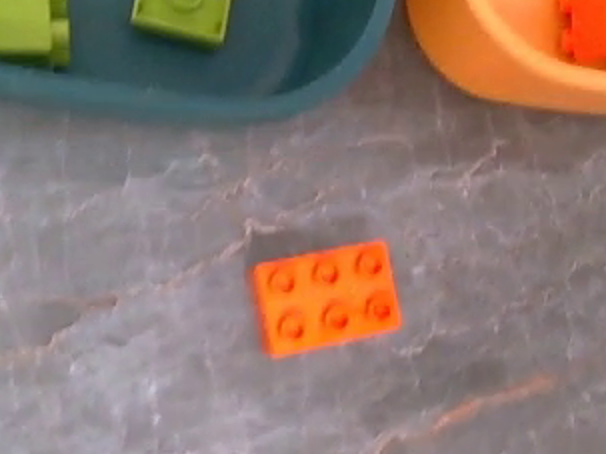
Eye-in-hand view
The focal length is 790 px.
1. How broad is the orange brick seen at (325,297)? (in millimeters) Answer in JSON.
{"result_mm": 33}
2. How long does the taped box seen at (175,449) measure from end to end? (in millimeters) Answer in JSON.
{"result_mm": null}
